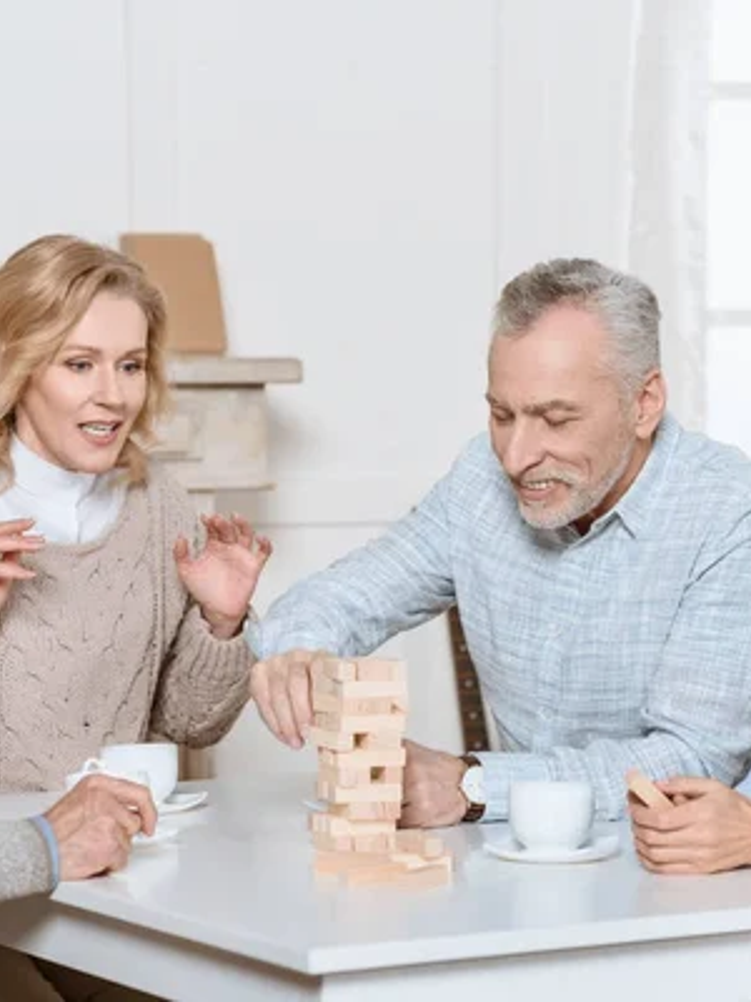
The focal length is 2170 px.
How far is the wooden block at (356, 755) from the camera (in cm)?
210.4
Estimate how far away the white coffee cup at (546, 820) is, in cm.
210.5
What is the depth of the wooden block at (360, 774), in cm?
210.5
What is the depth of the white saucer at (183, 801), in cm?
242.6
